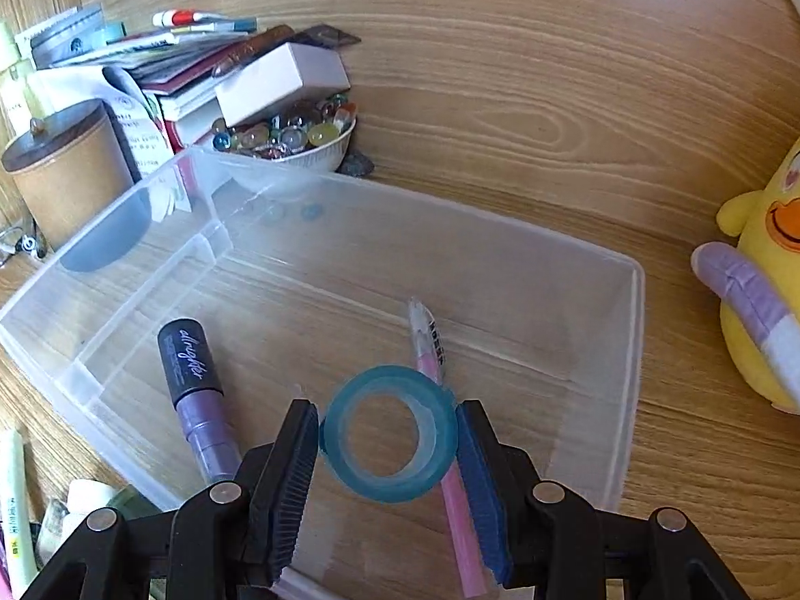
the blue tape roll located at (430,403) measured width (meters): 0.04
